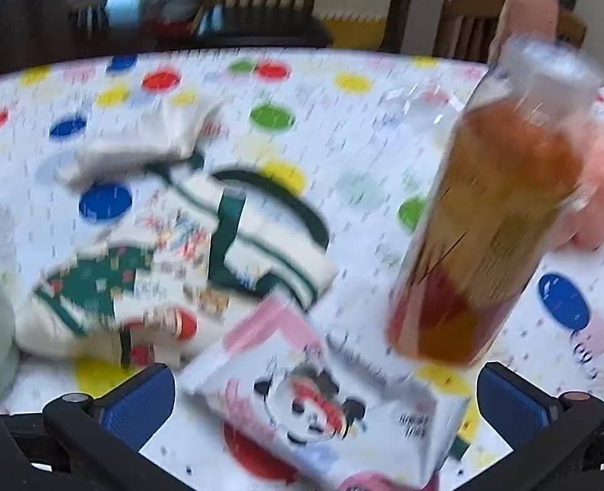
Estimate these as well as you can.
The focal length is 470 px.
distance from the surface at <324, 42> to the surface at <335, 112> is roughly forty-two inches
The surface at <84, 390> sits nine inches from the camera.
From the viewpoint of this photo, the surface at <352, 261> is twelve inches away.
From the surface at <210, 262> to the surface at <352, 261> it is four inches.
